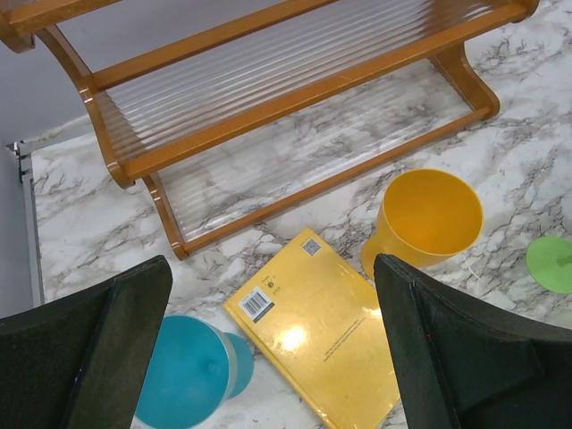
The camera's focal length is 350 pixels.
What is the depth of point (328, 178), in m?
0.472
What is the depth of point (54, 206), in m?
0.501
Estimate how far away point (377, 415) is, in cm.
37.7
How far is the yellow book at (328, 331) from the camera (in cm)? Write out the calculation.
Real span ≈ 21.6 cm
Opposite edges: (267, 262), (393, 406)
Span in pixels = √((393 - 267)² + (406 - 262)²) = 191 px
Depth = focal length × real span / span in pixels = 350 × 21.6 / 191 = 39.6 cm
